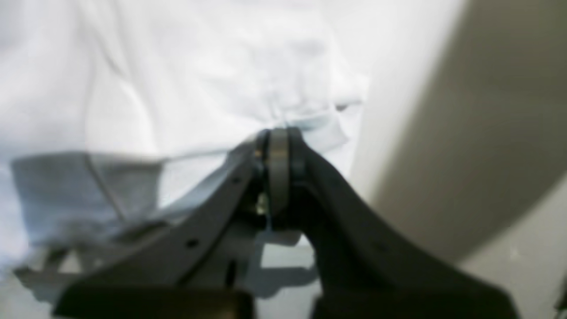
From the camera, how far is the surface at (388,273), in centimeters? Leave out the unit.
Answer: 6.1
From the camera, how far is the surface at (178,266), in centimeters? Leave out the unit.
Answer: 6.2
How far are the surface at (178,266) and the surface at (388,273) from each other, in centimeters? Leave out the unit.
Answer: 5.4
